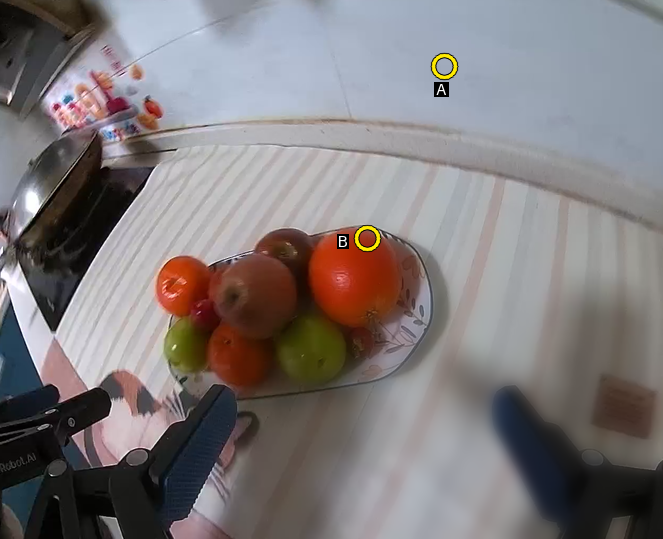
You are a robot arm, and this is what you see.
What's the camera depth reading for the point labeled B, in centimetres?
25.4 cm
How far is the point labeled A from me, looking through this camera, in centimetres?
27.9 cm
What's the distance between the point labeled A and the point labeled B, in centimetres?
21.0 cm
